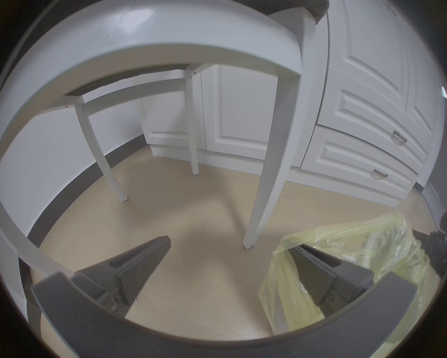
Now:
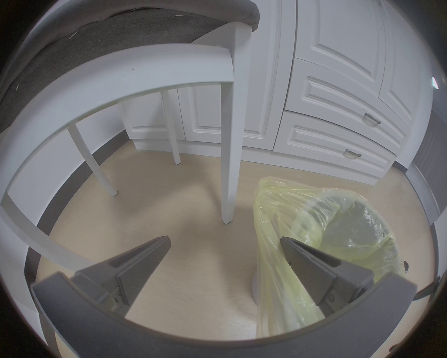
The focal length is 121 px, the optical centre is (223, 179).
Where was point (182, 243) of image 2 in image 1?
[194, 267]
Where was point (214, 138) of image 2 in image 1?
[237, 150]
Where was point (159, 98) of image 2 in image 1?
[182, 102]
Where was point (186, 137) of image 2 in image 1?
[207, 147]
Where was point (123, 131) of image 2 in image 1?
[141, 135]
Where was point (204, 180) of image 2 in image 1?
[224, 195]
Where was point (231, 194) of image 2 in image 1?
[264, 219]
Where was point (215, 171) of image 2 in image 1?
[236, 186]
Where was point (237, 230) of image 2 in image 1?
[259, 257]
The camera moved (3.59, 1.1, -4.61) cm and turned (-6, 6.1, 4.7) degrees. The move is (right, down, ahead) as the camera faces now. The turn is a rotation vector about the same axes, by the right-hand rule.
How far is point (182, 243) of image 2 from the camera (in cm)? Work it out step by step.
Match in image 1: (194, 267)
Lens distortion: too large to triangulate
Depth by eye ≈ 30.8 cm
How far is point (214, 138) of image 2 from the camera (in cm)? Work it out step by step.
Match in image 1: (237, 150)
Lens distortion: small
Without the rotation = (237, 150) rotated by (6, -6.1, -4.7) degrees = (221, 136)
Parallax in x = 221 - 214 = 7 px, too small to triangulate
Depth by eye ≈ 51.5 cm
